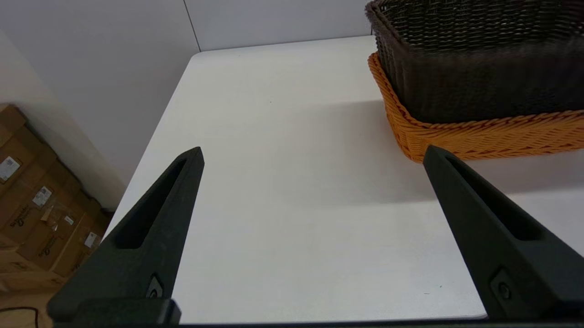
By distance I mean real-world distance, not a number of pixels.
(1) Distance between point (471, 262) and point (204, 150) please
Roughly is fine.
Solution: Around 393 millimeters
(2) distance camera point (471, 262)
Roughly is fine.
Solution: Around 91 millimeters
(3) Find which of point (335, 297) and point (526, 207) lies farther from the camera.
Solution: Point (526, 207)
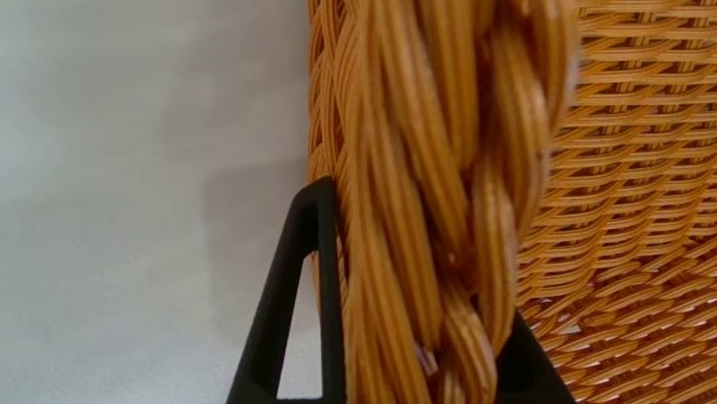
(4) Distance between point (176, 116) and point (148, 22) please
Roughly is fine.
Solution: Around 20 millimeters
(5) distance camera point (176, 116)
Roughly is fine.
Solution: Around 131 millimeters
